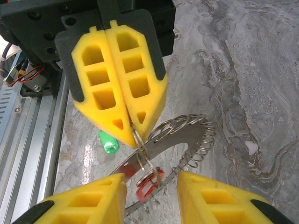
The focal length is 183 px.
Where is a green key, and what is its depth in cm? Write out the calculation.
Pixel: (108, 143)
Opposite edges: (100, 138), (117, 150)
Apparent size = √((117 − 100)² + (150 − 138)²) = 21 px
Real size ≈ 3.4 cm
Distance from the camera = focal length × real size / apparent size = 183 × 3.4 / 21 = 29.6 cm
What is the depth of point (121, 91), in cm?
9.4
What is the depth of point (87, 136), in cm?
29.5
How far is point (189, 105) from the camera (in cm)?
31.6
